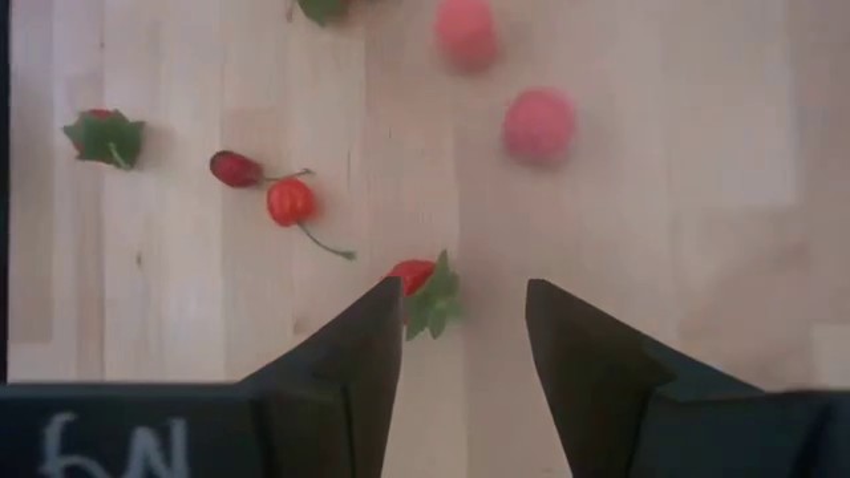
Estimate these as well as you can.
1. If one person said the green-topped strawberry at (104, 134) is left of the pink fruit at (538, 128) and another said the pink fruit at (538, 128) is left of the green-topped strawberry at (104, 134), which claim would be right, the second claim or the first claim?
the first claim
2. If the pink fruit at (538, 128) and the green-topped strawberry at (104, 134) swapped places, would the pink fruit at (538, 128) end up farther right in the picture?
no
